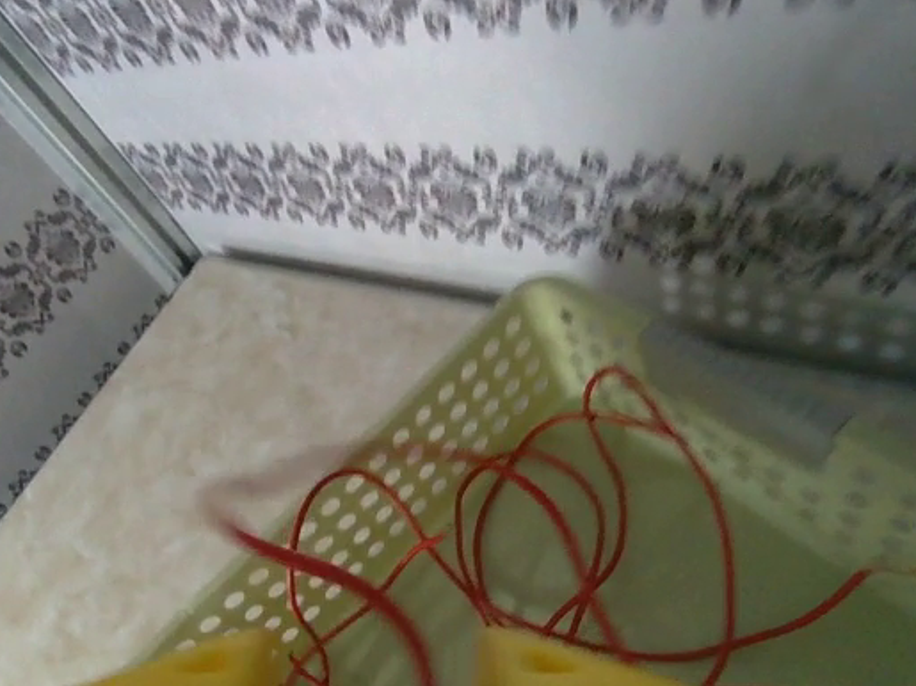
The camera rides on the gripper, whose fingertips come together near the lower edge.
Prompt: After going 10 cm forward, am I still short of the pale green basket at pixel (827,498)?
Response: yes

Prompt: The pale green basket is on the left or the right of the end effector?
Response: right

